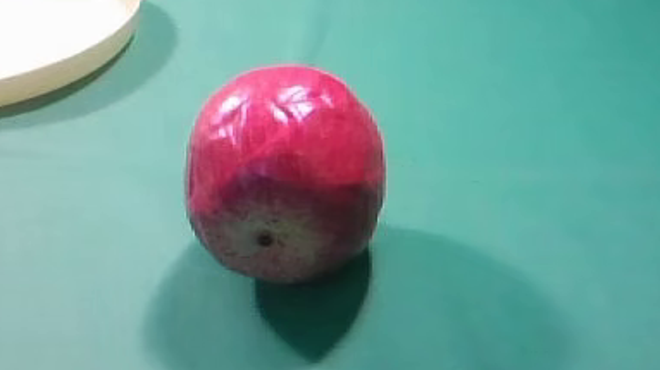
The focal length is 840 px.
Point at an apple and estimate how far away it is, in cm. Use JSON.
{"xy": [285, 171], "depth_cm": 28.8}
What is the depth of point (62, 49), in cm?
49.9
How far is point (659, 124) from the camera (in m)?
0.434
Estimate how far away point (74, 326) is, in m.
0.327
